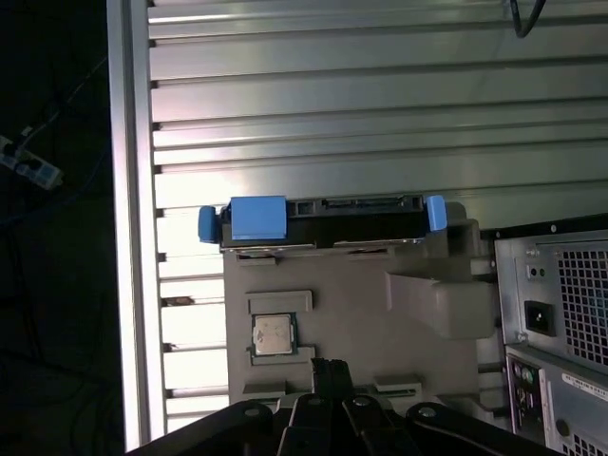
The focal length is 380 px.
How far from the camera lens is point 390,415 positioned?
0.353 feet

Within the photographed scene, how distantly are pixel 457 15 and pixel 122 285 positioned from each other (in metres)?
0.40

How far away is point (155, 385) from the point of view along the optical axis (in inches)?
12.81

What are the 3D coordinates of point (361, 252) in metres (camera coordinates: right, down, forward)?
(0.049, 0.016, 0.324)

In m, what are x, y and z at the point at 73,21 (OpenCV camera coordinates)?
(-0.726, -0.668, 1.171)

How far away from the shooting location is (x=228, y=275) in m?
0.33

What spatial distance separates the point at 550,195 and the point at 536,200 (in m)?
0.01

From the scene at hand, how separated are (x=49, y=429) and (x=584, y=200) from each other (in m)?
1.39

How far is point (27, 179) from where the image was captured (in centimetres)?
112.3

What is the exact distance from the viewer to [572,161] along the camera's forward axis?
348 mm

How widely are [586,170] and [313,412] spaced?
0.38m

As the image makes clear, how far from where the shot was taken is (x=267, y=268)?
1.072ft

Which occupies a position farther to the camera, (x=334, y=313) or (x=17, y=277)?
(x=17, y=277)

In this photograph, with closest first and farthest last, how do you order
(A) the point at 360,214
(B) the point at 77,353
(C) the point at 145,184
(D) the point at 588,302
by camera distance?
1. (A) the point at 360,214
2. (D) the point at 588,302
3. (C) the point at 145,184
4. (B) the point at 77,353

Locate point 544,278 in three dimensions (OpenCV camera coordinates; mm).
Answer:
(187, 36, 290)

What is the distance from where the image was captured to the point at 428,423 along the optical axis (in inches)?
3.96

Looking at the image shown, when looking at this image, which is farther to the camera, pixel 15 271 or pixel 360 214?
pixel 15 271

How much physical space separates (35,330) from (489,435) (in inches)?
52.16

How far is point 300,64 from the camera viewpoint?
347 mm

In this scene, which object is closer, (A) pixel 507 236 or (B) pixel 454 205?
(A) pixel 507 236

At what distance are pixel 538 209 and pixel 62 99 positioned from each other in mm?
1320

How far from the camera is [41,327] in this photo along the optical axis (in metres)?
1.09

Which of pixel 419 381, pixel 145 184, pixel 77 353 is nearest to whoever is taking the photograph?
pixel 419 381
